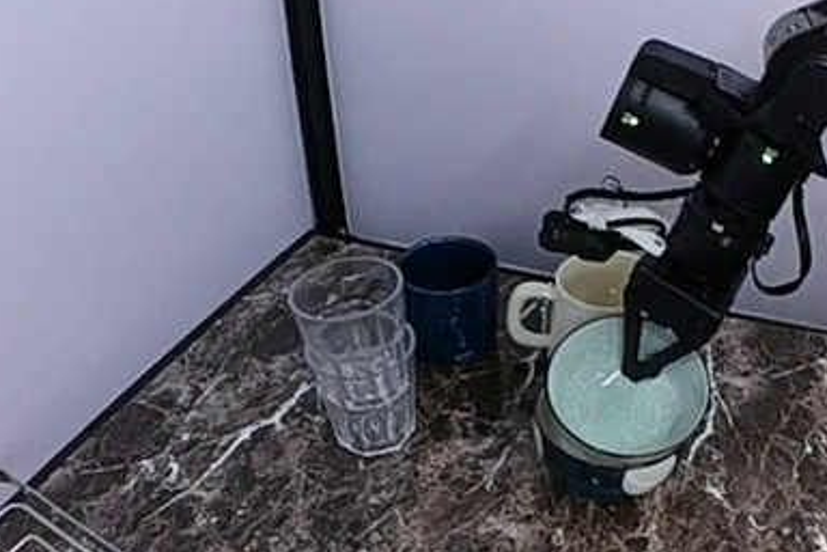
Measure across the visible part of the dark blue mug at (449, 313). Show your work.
True size: about 11.7 cm
Edge pixels: (449, 236), (449, 363)
Size in the image = 363 - 236 = 127 px
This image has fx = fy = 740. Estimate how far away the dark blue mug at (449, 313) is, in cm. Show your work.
Depth = focal length * true size / size in the image = 740 * 11.7 / 127 = 68.2 cm
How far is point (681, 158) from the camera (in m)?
0.434
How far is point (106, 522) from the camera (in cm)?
49.9
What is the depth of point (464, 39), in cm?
75.2
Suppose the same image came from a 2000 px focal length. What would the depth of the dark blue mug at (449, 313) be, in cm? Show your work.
Depth = focal length * true size / size in the image = 2000 * 11.7 / 127 = 184.3 cm
